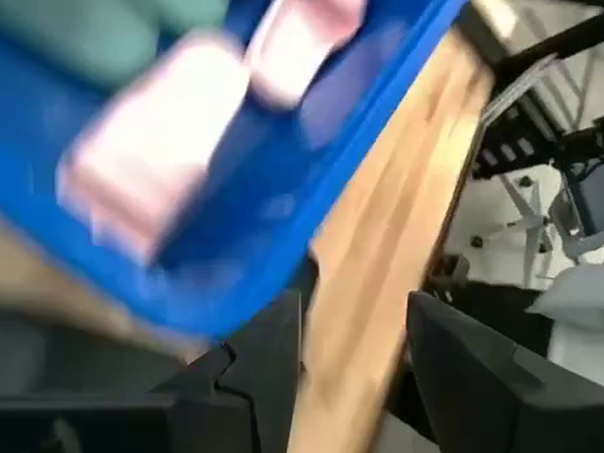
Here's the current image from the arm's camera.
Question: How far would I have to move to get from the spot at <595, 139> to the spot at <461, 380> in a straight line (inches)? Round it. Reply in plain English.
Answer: In the real scene, the spot at <595, 139> and the spot at <461, 380> are separated by 42 in, point to point.

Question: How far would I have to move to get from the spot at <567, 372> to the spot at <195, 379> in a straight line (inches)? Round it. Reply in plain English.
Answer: In the real scene, the spot at <567, 372> and the spot at <195, 379> are separated by 2 in, point to point.

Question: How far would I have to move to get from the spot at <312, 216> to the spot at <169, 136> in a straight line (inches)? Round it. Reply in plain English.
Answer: In the real scene, the spot at <312, 216> and the spot at <169, 136> are separated by 7 in, point to point.

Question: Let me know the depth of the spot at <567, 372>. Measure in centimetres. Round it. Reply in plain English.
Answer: The z-distance from the camera to the spot at <567, 372> is 6 cm.

